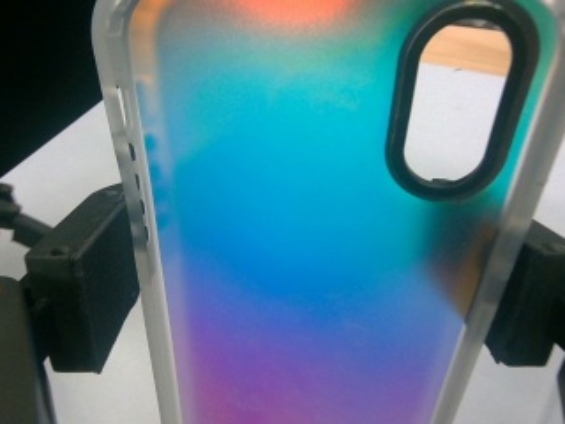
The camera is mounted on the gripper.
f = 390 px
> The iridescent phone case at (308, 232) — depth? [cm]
about 8.1 centimetres
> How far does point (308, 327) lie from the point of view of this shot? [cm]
about 9.2 centimetres
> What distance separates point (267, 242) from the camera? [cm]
about 8.2 centimetres
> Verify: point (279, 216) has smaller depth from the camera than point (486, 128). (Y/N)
Y
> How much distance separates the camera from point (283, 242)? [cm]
about 8.2 centimetres
